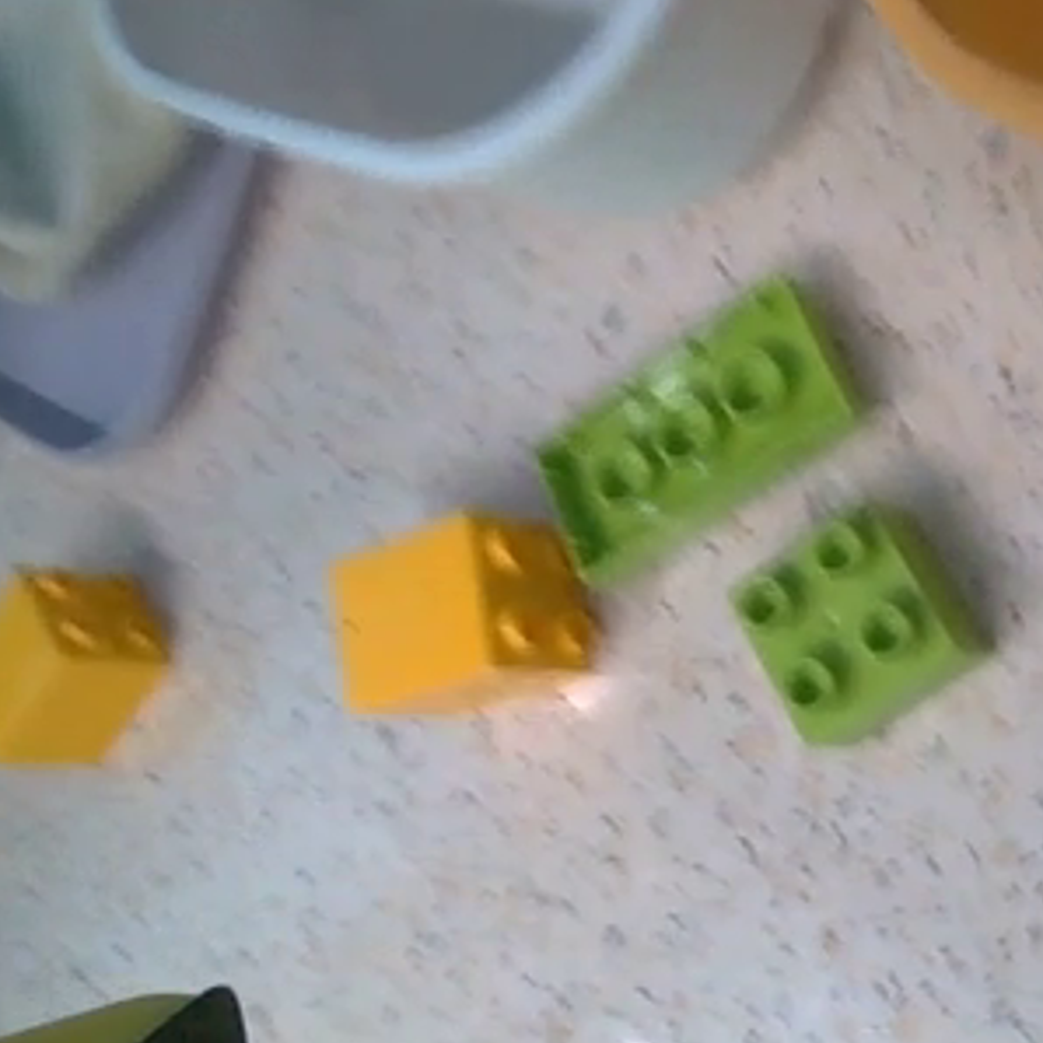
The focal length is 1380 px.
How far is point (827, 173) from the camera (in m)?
0.262
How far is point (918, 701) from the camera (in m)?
0.241
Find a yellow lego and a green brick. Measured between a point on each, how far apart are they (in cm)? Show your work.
Yellow lego: at (470, 610), depth ≈ 25.5 cm
Green brick: at (733, 407), depth ≈ 25.5 cm
Difference across the image ≈ 6.2 cm
Depth difference = 25.5 − 25.5 = 0.0 cm
Distance = √(difference across the image² + depth difference²) = √(6.2² + 0.0²) = 6.2 cm
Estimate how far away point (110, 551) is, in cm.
36.3
